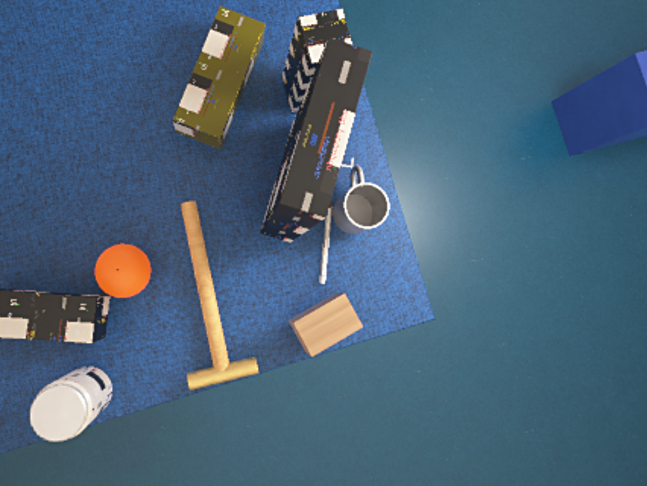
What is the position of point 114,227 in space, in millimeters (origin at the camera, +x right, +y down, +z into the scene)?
(-340, -26, 840)

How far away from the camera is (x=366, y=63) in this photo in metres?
0.603

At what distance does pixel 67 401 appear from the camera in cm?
66.6

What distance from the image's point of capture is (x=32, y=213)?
2.682 ft

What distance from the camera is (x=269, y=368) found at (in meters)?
0.867

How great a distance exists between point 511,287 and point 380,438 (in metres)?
0.604

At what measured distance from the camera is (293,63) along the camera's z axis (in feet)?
2.616

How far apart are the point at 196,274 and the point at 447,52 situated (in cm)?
125.1

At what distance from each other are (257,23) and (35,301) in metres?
0.544

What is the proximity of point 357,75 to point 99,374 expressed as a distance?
0.574 m

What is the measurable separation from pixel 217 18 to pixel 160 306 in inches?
18.56

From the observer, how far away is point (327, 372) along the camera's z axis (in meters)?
1.558

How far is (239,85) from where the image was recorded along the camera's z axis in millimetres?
827

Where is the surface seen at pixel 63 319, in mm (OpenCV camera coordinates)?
(-369, 108, 730)

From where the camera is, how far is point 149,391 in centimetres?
83.0

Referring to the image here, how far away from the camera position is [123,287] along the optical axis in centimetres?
77.0

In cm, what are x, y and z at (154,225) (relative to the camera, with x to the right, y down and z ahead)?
(-27.8, -2.9, 85.1)
